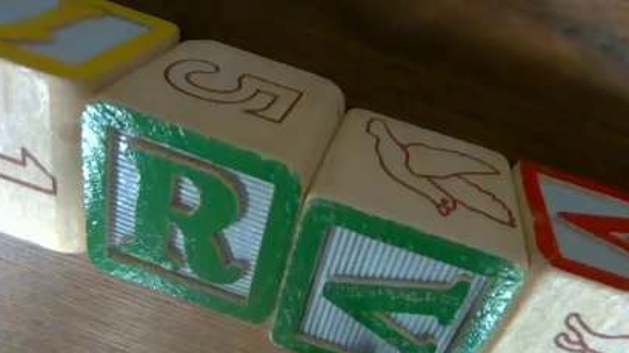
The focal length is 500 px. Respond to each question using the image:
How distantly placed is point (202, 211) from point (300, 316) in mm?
21

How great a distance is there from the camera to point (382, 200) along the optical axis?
0.064 metres

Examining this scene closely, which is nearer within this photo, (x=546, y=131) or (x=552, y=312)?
(x=552, y=312)

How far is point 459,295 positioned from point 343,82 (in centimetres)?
4.2

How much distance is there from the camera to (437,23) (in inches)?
3.10

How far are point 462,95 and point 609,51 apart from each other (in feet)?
0.074

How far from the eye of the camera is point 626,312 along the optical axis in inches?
2.37

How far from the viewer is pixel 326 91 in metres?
0.080

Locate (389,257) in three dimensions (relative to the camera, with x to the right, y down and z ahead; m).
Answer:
(0.010, 0.010, 0.063)

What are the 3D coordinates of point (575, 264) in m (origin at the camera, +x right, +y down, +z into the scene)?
(0.033, 0.011, 0.061)

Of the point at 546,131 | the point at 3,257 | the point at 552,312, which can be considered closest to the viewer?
the point at 552,312

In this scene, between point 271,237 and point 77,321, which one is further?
point 77,321

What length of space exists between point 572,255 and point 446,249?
0.017 metres

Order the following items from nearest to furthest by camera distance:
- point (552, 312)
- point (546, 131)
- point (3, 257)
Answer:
point (552, 312)
point (546, 131)
point (3, 257)

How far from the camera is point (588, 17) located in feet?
0.240

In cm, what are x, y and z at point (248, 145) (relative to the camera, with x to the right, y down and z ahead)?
(-0.8, -0.4, 6.3)

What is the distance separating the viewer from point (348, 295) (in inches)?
2.65

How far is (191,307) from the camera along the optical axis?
0.124 metres

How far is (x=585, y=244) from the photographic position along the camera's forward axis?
6.6 cm

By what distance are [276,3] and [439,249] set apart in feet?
0.160

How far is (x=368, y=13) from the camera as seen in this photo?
8.0cm

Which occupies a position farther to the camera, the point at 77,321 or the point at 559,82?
the point at 77,321
